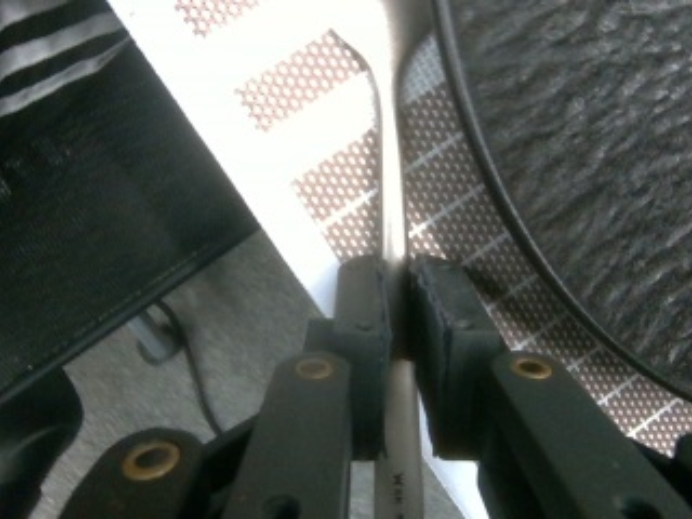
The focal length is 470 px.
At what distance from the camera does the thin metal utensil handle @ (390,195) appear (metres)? About 0.105m.
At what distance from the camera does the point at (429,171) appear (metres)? About 0.106m.
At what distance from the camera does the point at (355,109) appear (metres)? About 0.102m.
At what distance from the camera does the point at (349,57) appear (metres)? About 0.100m.
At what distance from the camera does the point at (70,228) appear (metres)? About 0.244m.
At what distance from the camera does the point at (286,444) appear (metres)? About 0.055m.
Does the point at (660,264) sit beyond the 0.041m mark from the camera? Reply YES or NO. YES.
